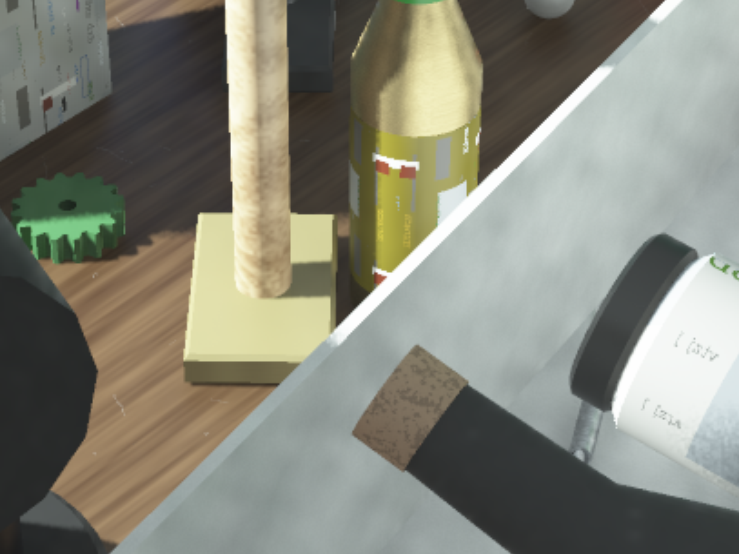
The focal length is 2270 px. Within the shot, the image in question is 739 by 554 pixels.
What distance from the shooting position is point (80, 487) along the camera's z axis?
84.5 centimetres

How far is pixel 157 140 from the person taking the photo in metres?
1.021

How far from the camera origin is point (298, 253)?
0.933 metres

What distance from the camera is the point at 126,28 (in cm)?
109.4

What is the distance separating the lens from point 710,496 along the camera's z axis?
2.758ft

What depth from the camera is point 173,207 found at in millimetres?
981

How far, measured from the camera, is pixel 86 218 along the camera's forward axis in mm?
953

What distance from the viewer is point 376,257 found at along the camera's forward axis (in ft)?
2.951

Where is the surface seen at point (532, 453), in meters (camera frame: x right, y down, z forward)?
(0.043, 0.046, 0.594)

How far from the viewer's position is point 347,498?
774 mm
